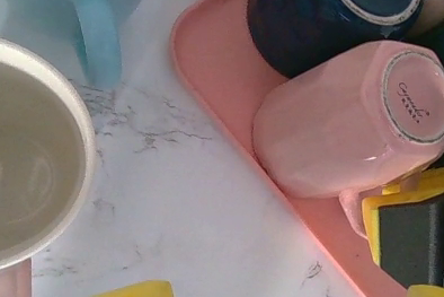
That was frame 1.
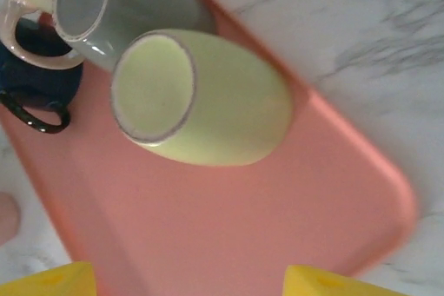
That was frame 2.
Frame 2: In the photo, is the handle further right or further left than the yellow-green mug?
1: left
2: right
1

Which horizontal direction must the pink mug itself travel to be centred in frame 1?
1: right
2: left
2

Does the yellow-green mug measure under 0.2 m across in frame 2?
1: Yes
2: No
1

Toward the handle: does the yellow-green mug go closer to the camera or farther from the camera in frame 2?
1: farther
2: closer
1

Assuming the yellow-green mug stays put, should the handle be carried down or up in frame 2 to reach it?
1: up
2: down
2

